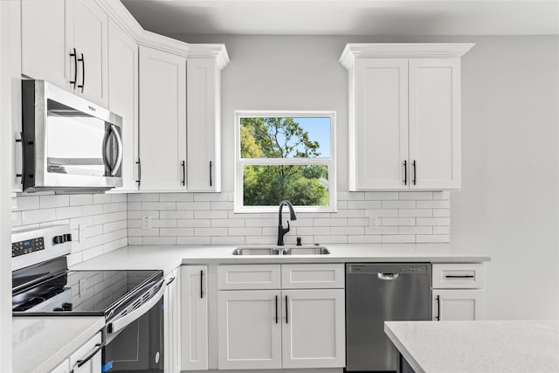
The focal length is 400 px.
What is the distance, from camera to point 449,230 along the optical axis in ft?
10.6

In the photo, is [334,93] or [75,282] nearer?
[75,282]

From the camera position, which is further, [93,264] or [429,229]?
[429,229]

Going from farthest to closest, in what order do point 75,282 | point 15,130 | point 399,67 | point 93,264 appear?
point 399,67
point 93,264
point 75,282
point 15,130

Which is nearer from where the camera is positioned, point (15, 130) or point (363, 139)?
point (15, 130)

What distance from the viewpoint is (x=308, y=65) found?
3.22 metres

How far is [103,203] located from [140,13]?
4.54 feet

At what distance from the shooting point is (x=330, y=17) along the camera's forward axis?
2924 mm

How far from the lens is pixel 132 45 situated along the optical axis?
258 centimetres

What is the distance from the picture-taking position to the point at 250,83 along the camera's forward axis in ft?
10.5

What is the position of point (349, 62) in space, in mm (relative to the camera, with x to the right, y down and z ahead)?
(533, -940, 3035)

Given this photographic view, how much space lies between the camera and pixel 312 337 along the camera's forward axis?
2617 millimetres

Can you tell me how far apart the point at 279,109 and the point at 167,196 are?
114cm

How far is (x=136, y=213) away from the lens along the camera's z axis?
3.15 metres

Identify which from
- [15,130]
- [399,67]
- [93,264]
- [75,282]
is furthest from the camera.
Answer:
[399,67]

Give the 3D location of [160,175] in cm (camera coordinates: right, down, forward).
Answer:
(-82, -8, 276)

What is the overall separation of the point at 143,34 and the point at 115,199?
1.18m

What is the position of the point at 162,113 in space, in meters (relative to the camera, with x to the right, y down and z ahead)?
(-0.81, -0.51, 2.78)

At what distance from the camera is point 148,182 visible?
8.93 feet

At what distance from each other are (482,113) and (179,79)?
241cm

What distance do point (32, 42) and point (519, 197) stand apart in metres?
3.44

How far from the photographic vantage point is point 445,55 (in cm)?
288

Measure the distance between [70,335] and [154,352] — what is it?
80 cm
